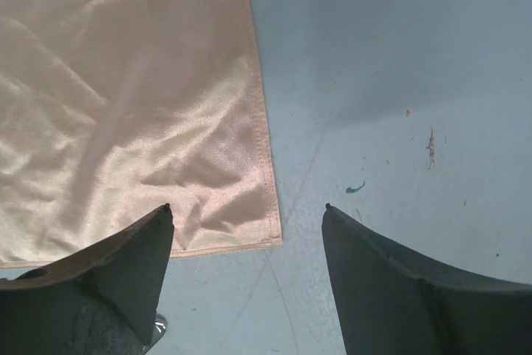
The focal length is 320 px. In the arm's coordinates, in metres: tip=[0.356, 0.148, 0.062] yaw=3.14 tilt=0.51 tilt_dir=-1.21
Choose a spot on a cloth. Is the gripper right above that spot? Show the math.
Cloth: at (100, 118)
Spot straight below the gripper: (263, 171)
Offset right in the image ≈ -0.104 m
Offset up in the image ≈ 0.028 m
Image right, in the arm's axes = (cos(yaw), sin(yaw)) = (cos(3.14), sin(3.14)) = (-1.000, 0.002)
Image up, in the arm's axes = (-sin(yaw), cos(yaw)) = (-0.002, -1.000)
Move = offset right × image right + offset up × image up = -0.104 × (-1.000, 0.002) + 0.028 × (-0.002, -1.000) = (0.104, -0.028) m
Goal = tip + move = (0.356, 0.148) + (0.104, -0.028) = (0.460, 0.120) m
Distance to move = √(0.104² + (-0.028)²) = 0.108 m
Lined up (within 0.02 m)? 0.108 ≥ 0.02, so no
